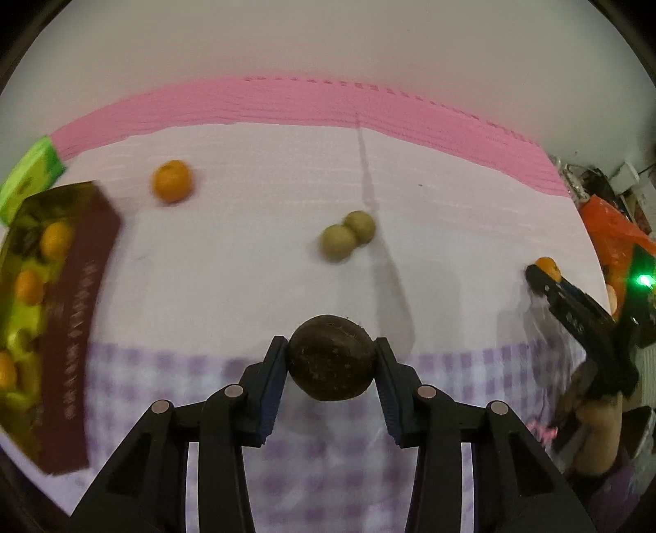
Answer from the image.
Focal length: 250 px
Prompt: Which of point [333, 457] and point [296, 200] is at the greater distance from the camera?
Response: The more distant is point [296, 200].

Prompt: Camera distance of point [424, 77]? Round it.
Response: I'd say 30 cm.

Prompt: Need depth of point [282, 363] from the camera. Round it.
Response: Maybe 10 cm.

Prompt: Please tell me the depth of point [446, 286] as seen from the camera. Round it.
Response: Somewhere near 19 cm.

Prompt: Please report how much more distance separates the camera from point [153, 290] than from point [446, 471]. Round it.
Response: 11 cm.

